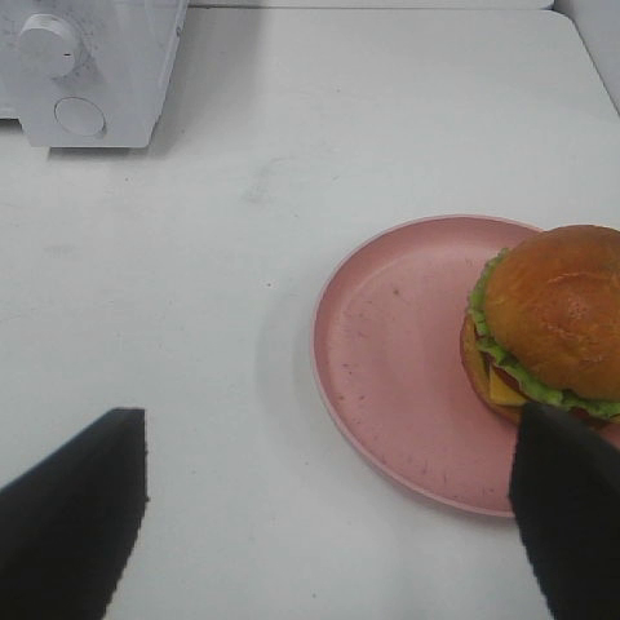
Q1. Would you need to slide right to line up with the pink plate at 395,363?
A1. Yes

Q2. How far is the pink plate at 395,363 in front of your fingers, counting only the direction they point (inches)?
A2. 10.0

